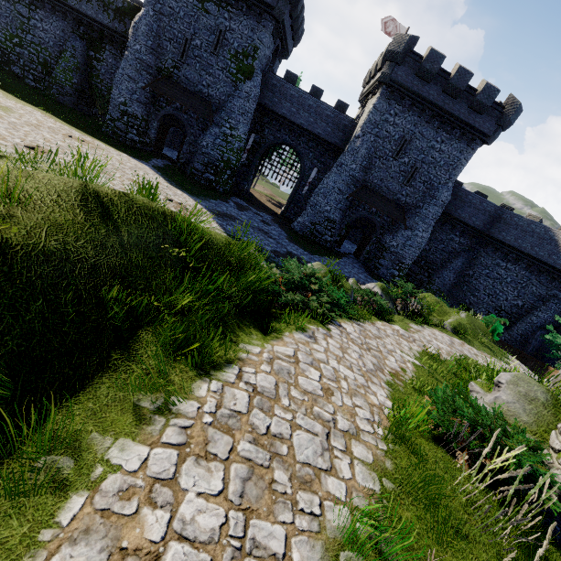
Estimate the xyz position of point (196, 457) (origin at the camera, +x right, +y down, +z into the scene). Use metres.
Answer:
(-0.83, 1.74, 2.88)

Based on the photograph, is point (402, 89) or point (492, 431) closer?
point (492, 431)

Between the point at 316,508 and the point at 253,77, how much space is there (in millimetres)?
29245

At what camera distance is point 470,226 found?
28.7 metres

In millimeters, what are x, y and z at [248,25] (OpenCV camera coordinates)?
(-2528, -20089, 23070)

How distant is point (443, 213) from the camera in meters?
29.2

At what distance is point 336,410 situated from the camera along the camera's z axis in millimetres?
4329

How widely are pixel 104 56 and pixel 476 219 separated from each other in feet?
126

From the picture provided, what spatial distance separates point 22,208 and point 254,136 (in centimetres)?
2897

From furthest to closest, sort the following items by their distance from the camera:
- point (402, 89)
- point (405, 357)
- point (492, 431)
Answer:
point (402, 89) → point (405, 357) → point (492, 431)

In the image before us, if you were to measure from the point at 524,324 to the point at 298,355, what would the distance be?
27.6 m

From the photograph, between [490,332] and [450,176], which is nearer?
[490,332]

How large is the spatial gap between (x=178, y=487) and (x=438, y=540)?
9.60 ft

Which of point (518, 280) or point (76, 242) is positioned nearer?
point (76, 242)

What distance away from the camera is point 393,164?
26.2 meters

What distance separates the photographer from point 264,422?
3.55 meters

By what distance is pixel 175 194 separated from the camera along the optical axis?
63.6 ft

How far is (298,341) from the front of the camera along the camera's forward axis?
5718 millimetres

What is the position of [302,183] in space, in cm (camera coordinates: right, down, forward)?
(227, -1008, 3048)

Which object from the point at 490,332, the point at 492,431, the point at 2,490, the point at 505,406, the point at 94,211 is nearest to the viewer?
the point at 2,490

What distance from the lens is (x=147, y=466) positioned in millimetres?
2665

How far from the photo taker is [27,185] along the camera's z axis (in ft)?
12.3

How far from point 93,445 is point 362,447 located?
3175 mm
